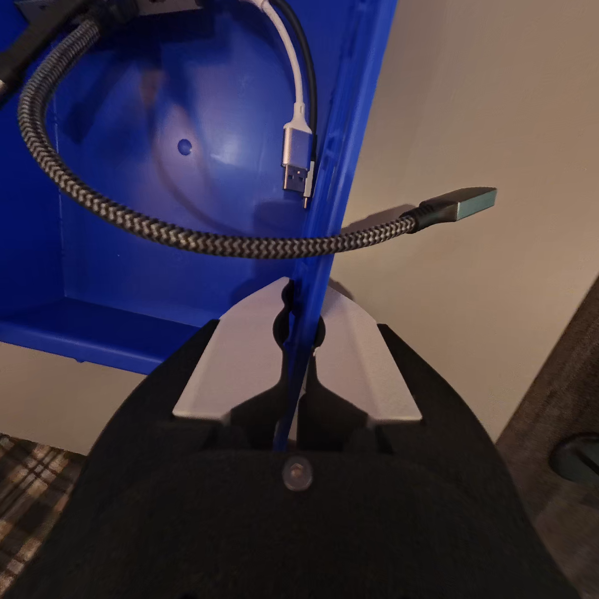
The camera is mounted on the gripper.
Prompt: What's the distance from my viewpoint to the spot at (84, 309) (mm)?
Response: Its depth is about 196 mm.

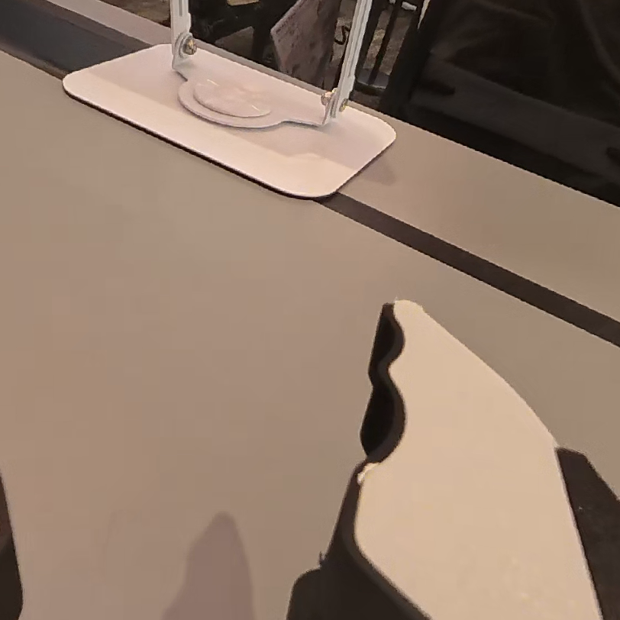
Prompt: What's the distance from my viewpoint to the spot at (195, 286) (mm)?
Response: Its depth is about 307 mm.

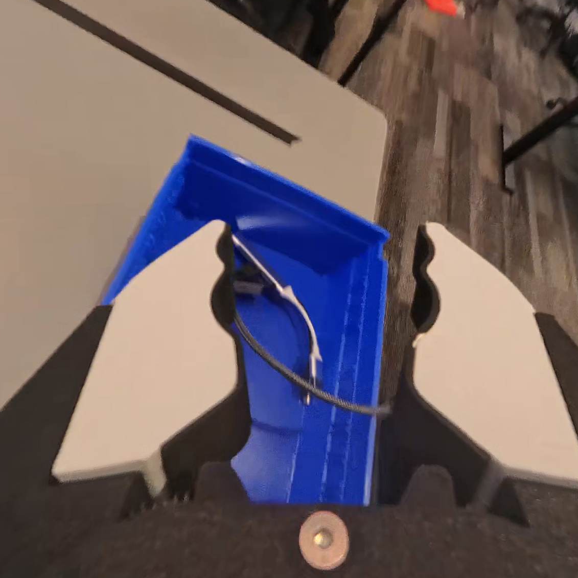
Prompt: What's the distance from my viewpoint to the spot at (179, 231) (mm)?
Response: Its depth is about 426 mm.

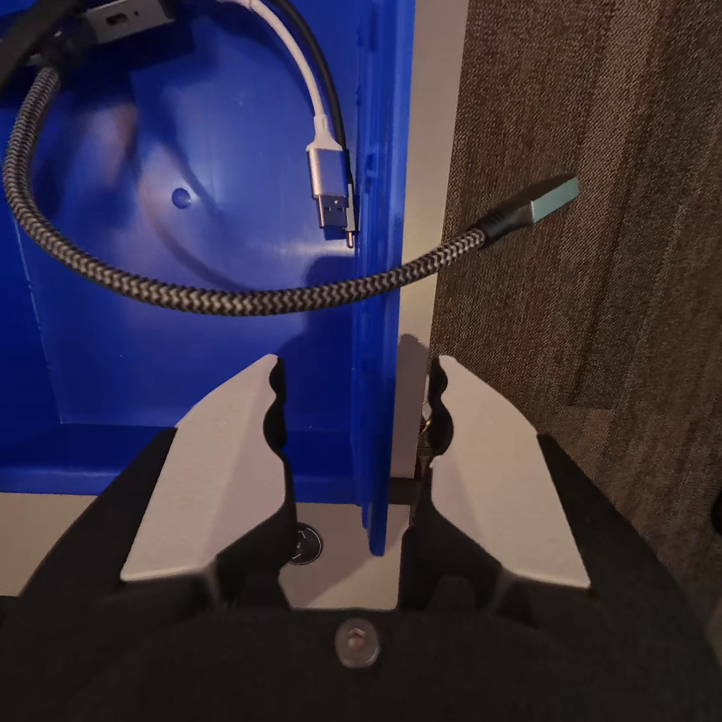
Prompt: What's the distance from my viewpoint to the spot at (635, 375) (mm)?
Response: Its depth is about 974 mm.

